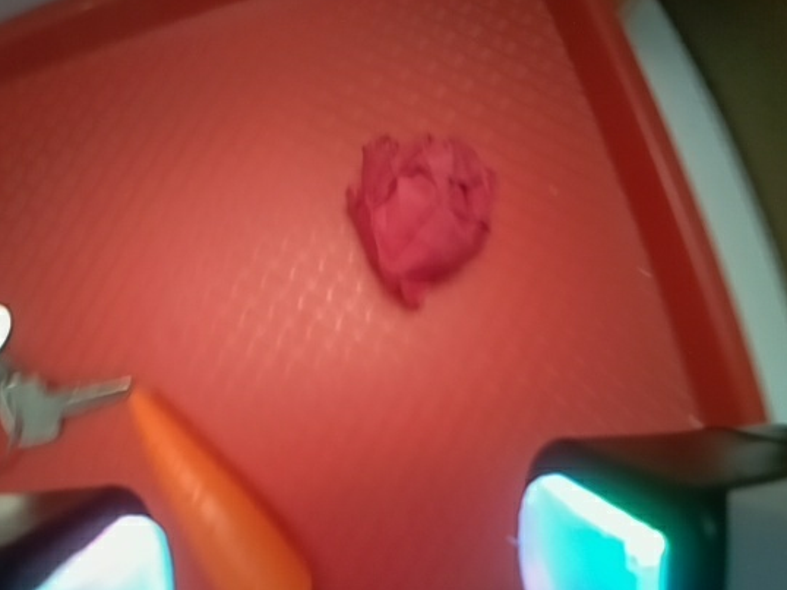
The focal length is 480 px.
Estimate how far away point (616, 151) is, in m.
0.192
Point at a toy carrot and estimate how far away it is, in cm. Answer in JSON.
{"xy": [253, 568], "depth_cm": 16.5}
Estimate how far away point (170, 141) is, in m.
0.199
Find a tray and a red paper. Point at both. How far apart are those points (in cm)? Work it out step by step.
Tray: at (133, 161), depth ~ 19.8 cm
Red paper: at (420, 202), depth ~ 18.5 cm
Gap in the image plane ~ 12.0 cm
Depth gap = 19.8 - 18.5 = 1.3 cm
Straight-line distance = sqrt(gap in the image plane**2 + depth gap**2) = sqrt(12.0**2 + 1.3**2) = 12.1 cm
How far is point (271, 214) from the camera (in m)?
0.196
